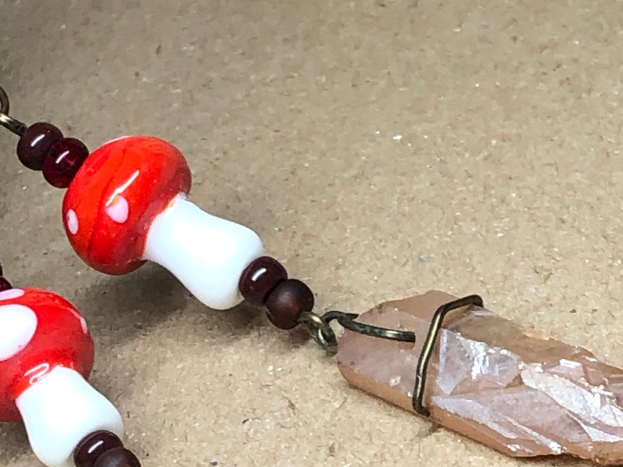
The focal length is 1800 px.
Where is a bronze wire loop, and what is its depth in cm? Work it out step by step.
Position in the image: (395, 336)
Endpoints: (297, 320), (481, 307)
Span in the image = sqrt((481 - 297)^2 + (320 - 307)^2) = 184 px
True span: about 1.6 cm
Distance = focal length * true span / span in the image = 1800 * 1.6 / 184 = 15.7 cm
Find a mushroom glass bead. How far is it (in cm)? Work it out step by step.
Position in the image: (154, 220)
Endpoints: (78, 173), (239, 276)
Span in the image = sqrt((239 - 78)^2 + (276 - 173)^2) = 191 px
True span: about 1.7 cm
Distance = focal length * true span / span in the image = 1800 * 1.7 / 191 = 16.0 cm
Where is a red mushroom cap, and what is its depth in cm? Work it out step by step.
Position in the image: (121, 200)
Endpoints: (82, 258), (162, 140)
Span in the image = sqrt((162 - 82)^2 + (258 - 140)^2) = 143 px
True span: about 1.3 cm
Distance = focal length * true span / span in the image = 1800 * 1.3 / 143 = 16.4 cm
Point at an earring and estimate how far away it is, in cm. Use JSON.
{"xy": [371, 345], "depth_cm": 15.6}
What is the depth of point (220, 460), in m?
0.156
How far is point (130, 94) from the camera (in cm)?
19.1
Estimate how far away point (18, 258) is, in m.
0.179
